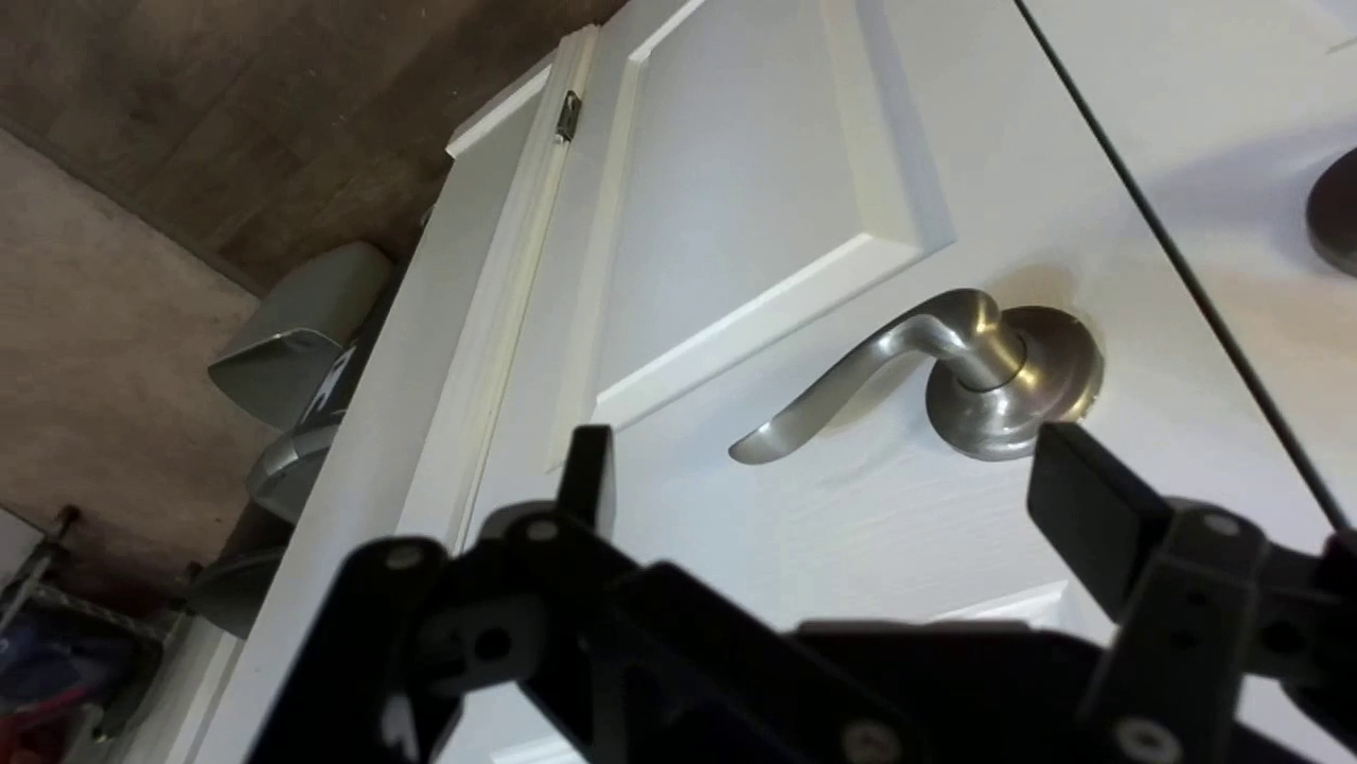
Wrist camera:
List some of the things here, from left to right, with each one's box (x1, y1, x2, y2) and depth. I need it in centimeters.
1. white door: [463, 0, 1329, 628]; 54.4 cm
2. metal door hinge: [556, 90, 582, 142]; 93.3 cm
3. silver door handle: [728, 289, 1104, 465]; 27.9 cm
4. white door: [1027, 0, 1357, 521]; 30.7 cm

